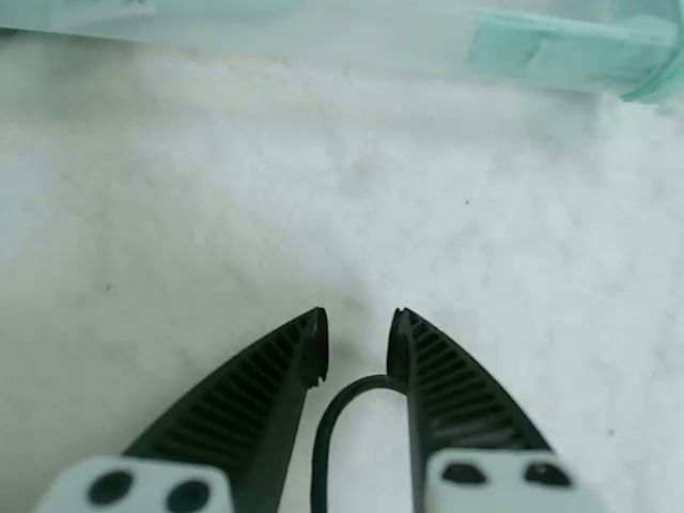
(1) Distance, the surface at x=488, y=137 to the surface at x=36, y=130? Roughly is fine.
Solution: 16 centimeters
(2) is the camera less than 30 centimeters away from the surface at x=494, y=59
Yes or no?
Solution: yes
(3) Tell me how far into the scene the surface at x=283, y=204 sits, measured from the camera. Roughly is fine.
Solution: 17 centimeters
(4) For this image, determine the depth of the surface at x=488, y=137. Roughly is fine.
Solution: 19 centimeters
(5) Say how far the surface at x=279, y=343 is from the surface at x=166, y=260. Roughly is fine.
Solution: 6 centimeters
(6) What's the z-distance of the surface at x=166, y=260 from the camera? Roughly is fine.
Solution: 16 centimeters
(7) the surface at x=36, y=130 further than 10 centimeters from cam
Yes or no?
Solution: yes
